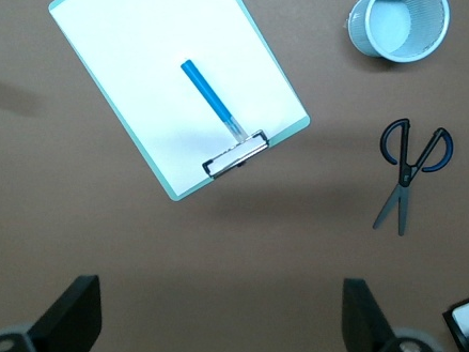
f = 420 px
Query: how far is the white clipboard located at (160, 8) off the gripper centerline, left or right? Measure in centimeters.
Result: left by 10.4
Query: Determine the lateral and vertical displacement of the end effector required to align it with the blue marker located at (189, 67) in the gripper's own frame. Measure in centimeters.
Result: left by 6.7, up by 10.7
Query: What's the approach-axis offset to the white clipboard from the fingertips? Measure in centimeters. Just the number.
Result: 39.4
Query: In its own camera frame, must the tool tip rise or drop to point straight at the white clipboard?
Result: up
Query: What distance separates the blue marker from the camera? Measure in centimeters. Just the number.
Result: 53.4
